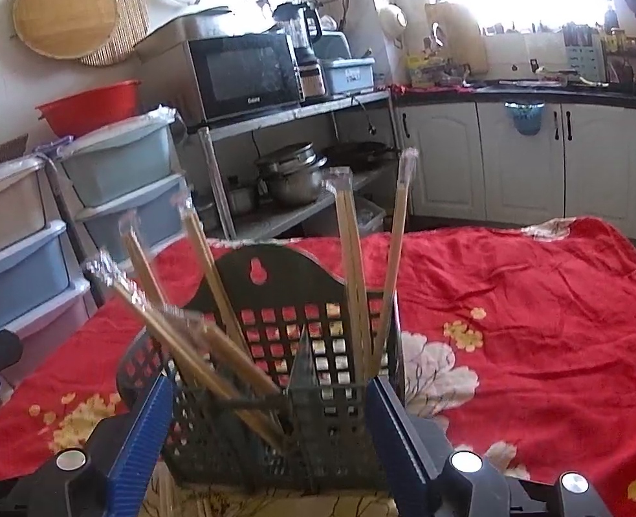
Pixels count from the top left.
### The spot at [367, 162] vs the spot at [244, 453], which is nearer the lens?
spot at [244, 453]

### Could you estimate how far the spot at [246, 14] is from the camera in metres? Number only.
1.55

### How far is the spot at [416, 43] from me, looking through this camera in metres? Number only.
2.09

